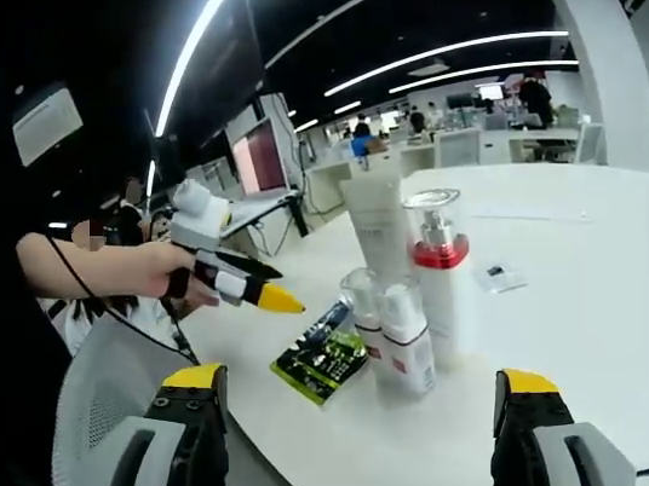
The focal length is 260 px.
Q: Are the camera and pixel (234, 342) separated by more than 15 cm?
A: yes
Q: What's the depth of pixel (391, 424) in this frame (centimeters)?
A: 17.4 cm
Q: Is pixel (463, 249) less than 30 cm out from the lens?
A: yes
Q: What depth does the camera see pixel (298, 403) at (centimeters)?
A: 23.2 cm
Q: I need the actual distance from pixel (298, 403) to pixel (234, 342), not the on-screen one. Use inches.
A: 7.4 in
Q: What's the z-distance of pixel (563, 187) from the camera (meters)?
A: 0.457 m
